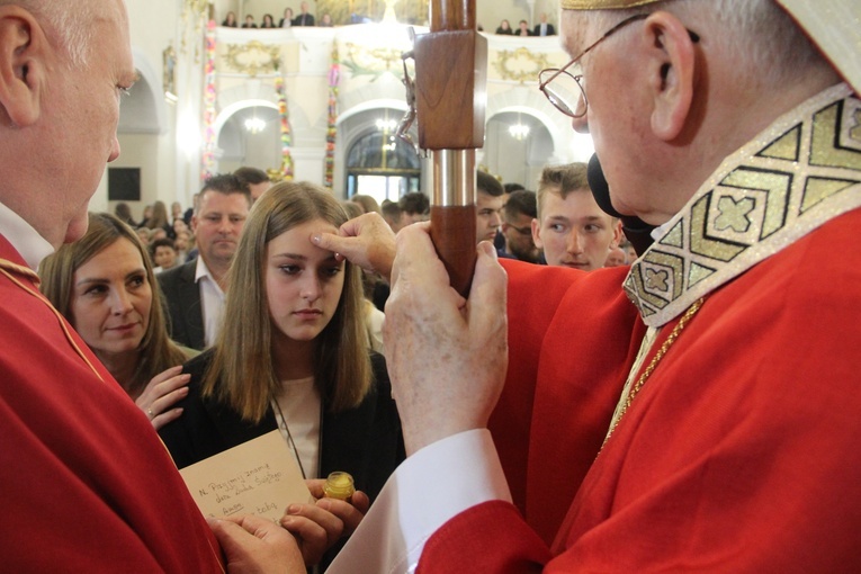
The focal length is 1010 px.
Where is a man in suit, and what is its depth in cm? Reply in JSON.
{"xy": [208, 267], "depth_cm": 257.5}
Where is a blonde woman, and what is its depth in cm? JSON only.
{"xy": [118, 313], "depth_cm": 190.5}
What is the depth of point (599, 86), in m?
1.195
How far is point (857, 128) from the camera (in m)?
1.086
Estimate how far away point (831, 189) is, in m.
1.088
